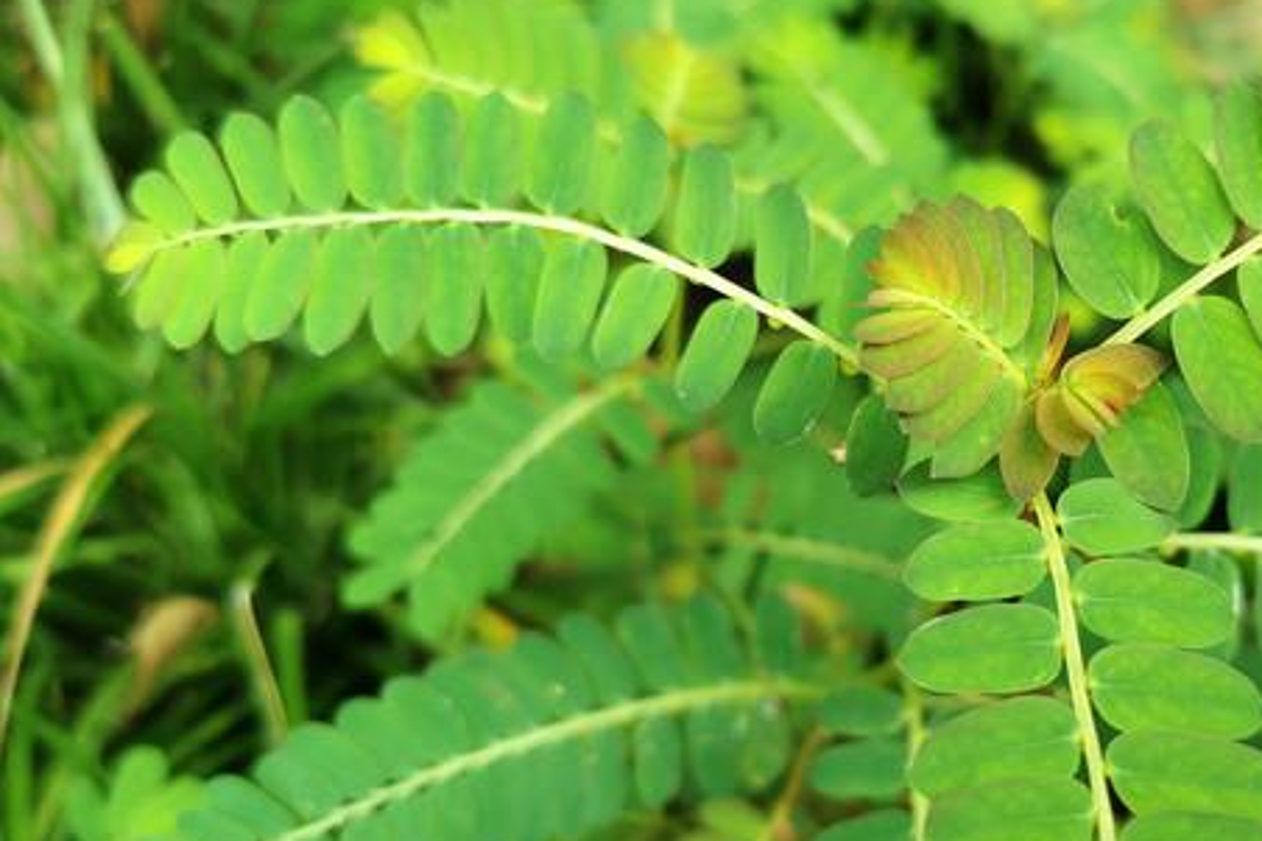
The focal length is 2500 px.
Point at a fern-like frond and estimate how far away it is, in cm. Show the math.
Position in the image: (462, 238)
Endpoints: (138, 222), (808, 255)
Span in pixels = sqrt((808 - 138)^2 + (255 - 222)^2) = 671 px
Real span ≈ 5.0 cm
Distance = focal length * real span / span in pixels = 2500 * 5.0 / 671 = 18.6 cm
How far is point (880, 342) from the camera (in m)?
0.174
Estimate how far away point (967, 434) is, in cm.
17.5
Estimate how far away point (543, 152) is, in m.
0.187
